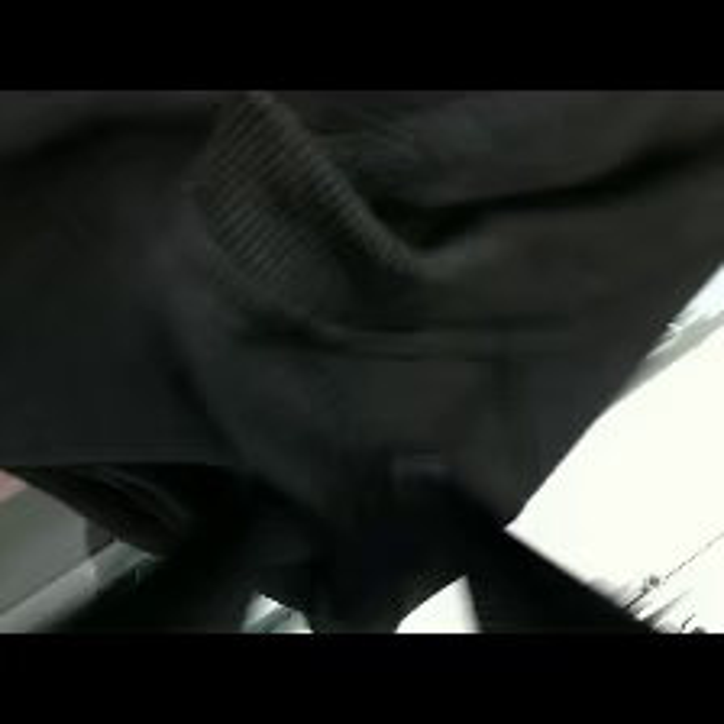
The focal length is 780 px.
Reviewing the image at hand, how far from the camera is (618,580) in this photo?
334 millimetres

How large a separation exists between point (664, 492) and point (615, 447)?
1.30 inches

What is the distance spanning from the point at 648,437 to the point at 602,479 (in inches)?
1.06

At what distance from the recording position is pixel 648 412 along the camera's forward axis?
1.075 ft

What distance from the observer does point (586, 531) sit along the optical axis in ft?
1.073

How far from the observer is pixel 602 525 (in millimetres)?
329

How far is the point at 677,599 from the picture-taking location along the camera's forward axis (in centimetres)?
33.3

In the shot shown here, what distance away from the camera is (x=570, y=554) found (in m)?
0.326

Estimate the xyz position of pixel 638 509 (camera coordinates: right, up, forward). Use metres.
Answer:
(0.129, -0.058, 0.333)

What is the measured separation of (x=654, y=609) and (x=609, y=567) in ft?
0.090

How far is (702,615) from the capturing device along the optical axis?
0.333 meters

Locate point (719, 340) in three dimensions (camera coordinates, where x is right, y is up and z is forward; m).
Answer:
(0.163, 0.014, 0.332)

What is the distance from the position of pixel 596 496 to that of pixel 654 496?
29mm

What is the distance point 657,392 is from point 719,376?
1.22 inches

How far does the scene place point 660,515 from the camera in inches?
13.25

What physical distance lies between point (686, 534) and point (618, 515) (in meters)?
0.037

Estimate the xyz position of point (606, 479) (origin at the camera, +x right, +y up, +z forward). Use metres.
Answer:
(0.113, -0.045, 0.327)

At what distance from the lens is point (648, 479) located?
1.090ft
